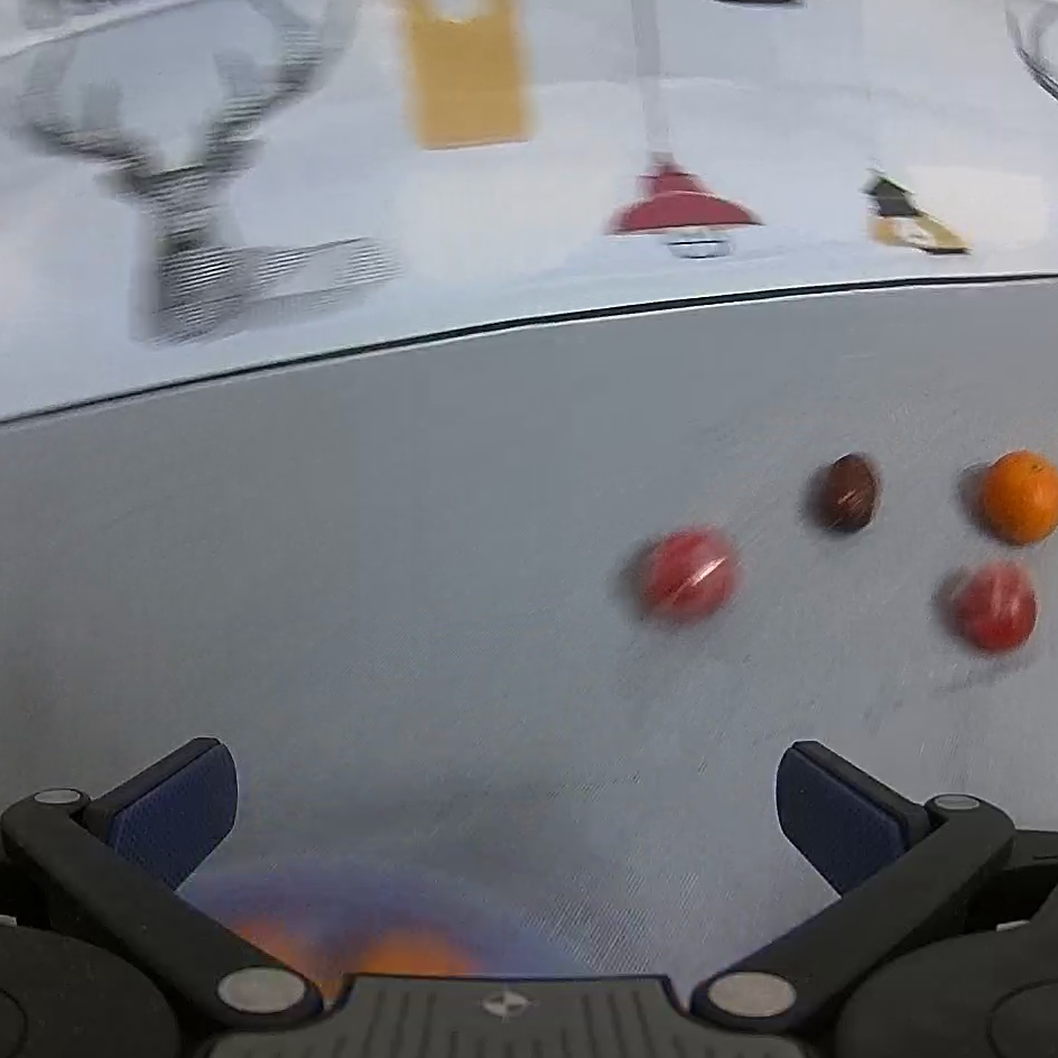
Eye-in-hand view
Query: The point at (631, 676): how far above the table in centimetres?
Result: Approx. 0.0 centimetres
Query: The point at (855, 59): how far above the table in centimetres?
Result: Approx. 6.4 centimetres
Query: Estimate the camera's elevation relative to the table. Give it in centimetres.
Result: Approx. 25.3 centimetres
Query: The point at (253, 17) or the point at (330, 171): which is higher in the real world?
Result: The point at (253, 17)
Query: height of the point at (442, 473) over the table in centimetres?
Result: Approx. 0.0 centimetres
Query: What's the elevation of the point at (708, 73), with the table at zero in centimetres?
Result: Approx. 5.3 centimetres
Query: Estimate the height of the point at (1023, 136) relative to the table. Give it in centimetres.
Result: Approx. 2.9 centimetres
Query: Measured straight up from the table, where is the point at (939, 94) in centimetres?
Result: Approx. 4.8 centimetres
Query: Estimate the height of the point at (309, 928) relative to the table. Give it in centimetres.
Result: Approx. 2.4 centimetres
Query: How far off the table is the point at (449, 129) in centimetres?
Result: Approx. 3.4 centimetres
